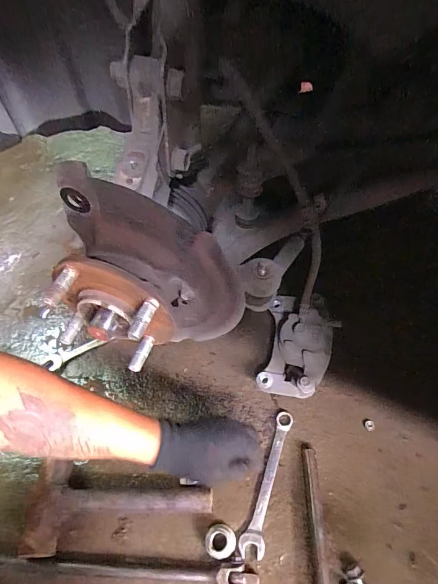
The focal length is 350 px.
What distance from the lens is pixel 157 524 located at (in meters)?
0.470

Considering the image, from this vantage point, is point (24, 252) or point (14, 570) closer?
point (14, 570)

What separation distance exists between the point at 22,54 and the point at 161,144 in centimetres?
34.0

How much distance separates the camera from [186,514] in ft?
1.554

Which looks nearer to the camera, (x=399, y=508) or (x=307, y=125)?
(x=307, y=125)

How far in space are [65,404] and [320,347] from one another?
1.076 feet

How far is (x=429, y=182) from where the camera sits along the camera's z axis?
0.453 meters

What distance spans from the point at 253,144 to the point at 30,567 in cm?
60.9

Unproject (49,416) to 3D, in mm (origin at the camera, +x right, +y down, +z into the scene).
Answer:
(-162, 121, 328)

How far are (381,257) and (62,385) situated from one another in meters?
0.469

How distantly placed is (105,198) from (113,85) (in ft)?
1.087

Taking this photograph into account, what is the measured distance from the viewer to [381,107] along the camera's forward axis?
0.378 m

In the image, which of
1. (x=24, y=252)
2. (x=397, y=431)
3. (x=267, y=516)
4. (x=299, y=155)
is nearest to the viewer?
(x=299, y=155)

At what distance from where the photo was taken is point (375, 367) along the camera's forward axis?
569 mm

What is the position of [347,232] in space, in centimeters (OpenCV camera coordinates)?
(19.1, -8.6, 51.8)

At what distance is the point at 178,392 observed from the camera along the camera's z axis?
0.588m

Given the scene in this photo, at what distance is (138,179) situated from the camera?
0.295 meters

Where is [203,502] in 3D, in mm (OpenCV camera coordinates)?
(-21, 291, 452)

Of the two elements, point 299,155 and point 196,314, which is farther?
point 299,155

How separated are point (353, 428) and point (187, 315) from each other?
344 millimetres

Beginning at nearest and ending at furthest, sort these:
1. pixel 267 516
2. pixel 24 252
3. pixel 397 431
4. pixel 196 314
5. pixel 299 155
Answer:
1. pixel 196 314
2. pixel 299 155
3. pixel 267 516
4. pixel 397 431
5. pixel 24 252

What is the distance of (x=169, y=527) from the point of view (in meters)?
0.465

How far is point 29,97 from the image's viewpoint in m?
0.544
